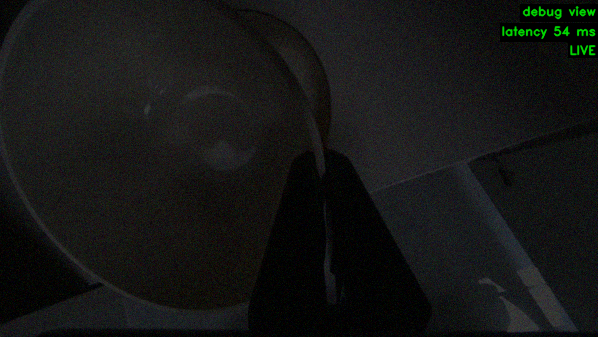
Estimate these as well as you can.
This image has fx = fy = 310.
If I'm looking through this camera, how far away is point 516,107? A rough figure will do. 7 inches
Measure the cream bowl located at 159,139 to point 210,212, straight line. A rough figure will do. 2 inches
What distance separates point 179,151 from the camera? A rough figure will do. 7 inches
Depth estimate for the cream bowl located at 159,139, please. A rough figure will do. 7 inches
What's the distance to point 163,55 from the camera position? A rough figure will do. 6 inches
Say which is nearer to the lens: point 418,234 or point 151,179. Point 151,179
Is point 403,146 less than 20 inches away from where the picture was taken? Yes
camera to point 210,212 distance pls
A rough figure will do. 7 inches
